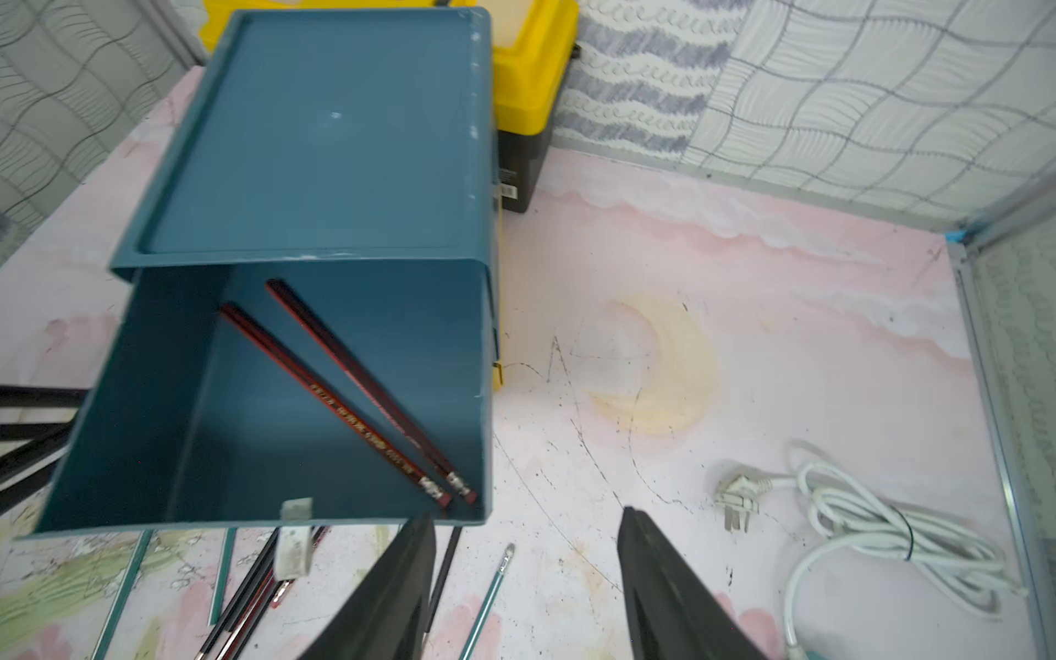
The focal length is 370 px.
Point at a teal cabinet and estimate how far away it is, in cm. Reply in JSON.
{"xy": [321, 131], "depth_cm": 22.0}
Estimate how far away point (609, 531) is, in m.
0.337
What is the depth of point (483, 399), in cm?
19.6
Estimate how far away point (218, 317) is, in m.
0.241
